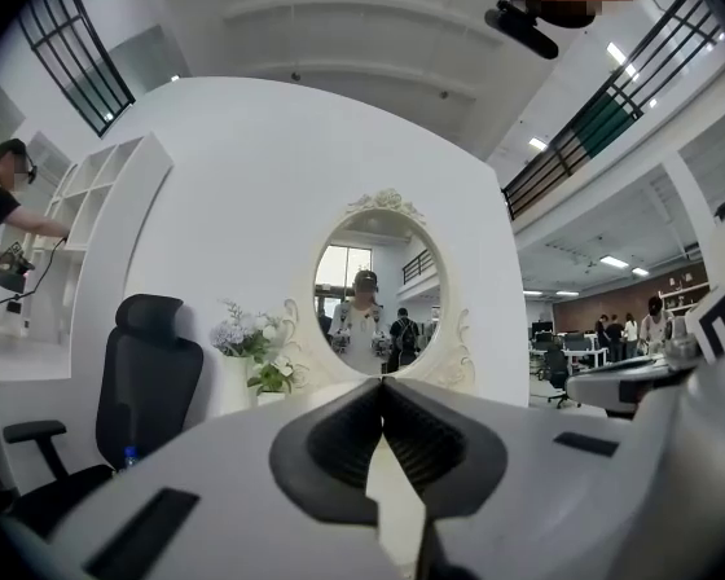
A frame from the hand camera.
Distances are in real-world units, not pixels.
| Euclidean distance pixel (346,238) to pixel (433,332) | 450 mm |
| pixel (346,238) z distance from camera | 683 mm |
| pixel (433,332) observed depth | 644 mm |
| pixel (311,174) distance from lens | 707 mm |
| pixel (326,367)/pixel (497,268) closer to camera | Pixel (326,367) |
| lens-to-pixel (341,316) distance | 621 mm |
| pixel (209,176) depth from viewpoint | 695 mm |
